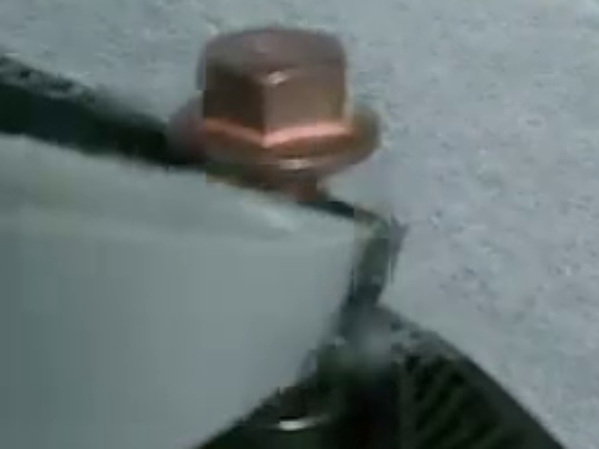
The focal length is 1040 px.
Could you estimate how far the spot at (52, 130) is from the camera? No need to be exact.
Around 10 centimeters
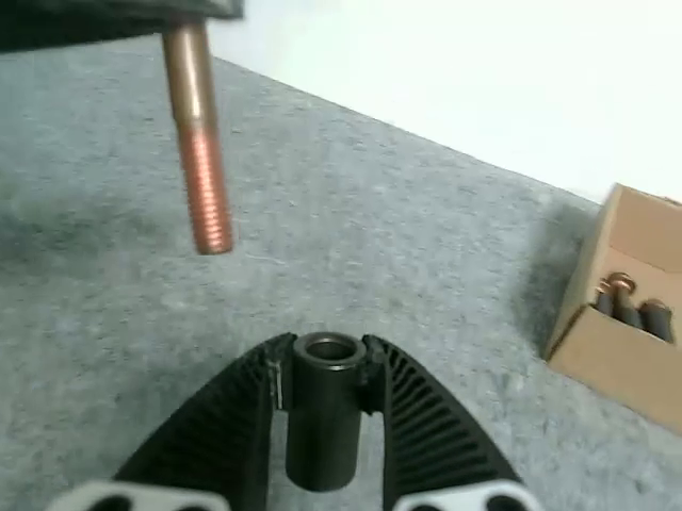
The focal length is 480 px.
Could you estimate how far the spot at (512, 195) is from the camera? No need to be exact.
Around 40 centimeters
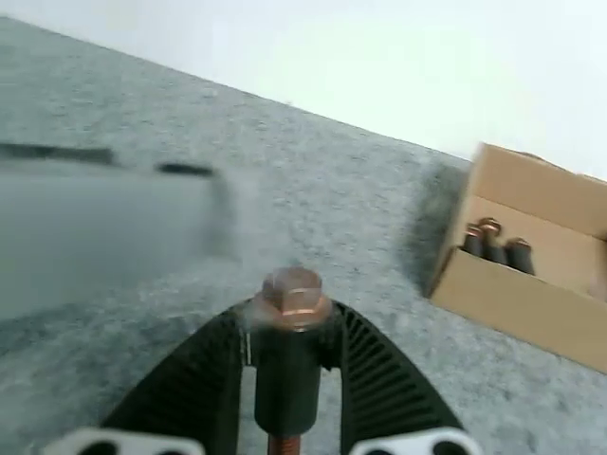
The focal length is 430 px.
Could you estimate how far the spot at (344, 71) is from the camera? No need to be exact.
Around 43 centimeters
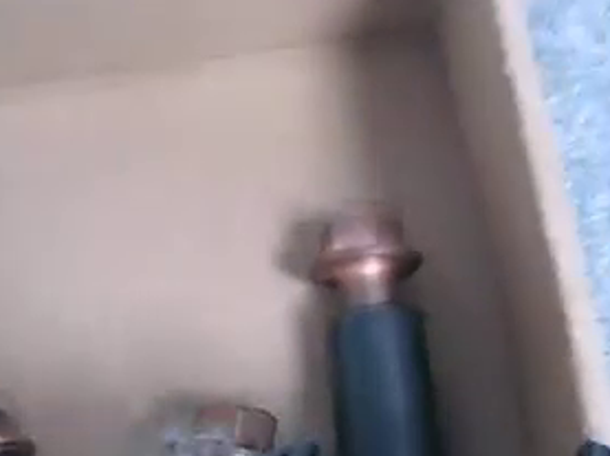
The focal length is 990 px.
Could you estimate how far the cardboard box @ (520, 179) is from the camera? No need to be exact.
Around 15 centimeters
